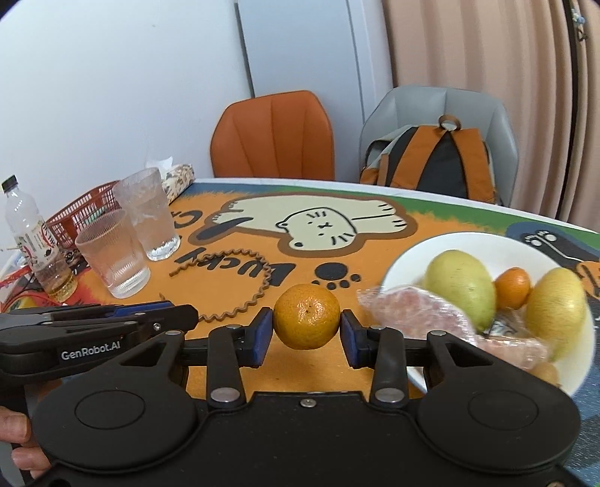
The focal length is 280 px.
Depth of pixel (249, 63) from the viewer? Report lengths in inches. Approximately 39.5 in.
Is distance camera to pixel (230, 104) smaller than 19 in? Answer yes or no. No.
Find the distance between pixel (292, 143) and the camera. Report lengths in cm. Approximately 101.6 cm.
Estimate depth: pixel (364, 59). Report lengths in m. Approximately 0.832 m.
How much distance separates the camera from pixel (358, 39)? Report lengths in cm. Approximately 79.4 cm.
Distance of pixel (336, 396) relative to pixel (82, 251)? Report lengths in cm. Approximately 35.5 cm.
